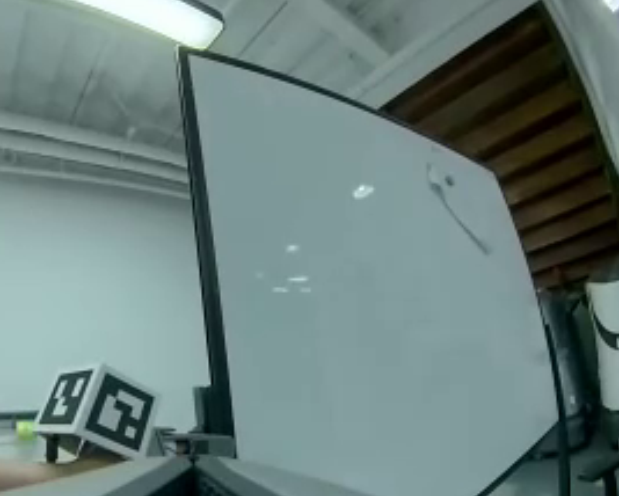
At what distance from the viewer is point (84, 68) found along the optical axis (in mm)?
1611

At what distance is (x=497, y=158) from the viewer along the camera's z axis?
103.62 inches

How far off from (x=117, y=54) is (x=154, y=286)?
1459 millimetres

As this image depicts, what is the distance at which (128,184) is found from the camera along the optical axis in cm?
222.6

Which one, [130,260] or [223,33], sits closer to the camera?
[223,33]

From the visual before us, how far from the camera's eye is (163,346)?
79.88 inches

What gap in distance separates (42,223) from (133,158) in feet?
2.424

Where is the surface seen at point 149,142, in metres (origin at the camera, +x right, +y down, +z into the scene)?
(-1.124, -0.807, 2.348)

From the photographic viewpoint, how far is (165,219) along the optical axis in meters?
2.444

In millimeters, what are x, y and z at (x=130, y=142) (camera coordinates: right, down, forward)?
(-1072, -695, 1966)

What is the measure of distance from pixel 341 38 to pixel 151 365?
2.162m

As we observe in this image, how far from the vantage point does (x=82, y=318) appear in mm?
1705

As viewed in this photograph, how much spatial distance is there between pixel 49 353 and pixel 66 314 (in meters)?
0.257

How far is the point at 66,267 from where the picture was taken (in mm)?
1747

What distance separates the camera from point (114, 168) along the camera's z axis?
7.103 feet

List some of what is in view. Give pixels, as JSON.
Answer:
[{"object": "whiteboard", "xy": [376, 302]}]

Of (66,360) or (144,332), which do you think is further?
(144,332)

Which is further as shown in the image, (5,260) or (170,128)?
(170,128)
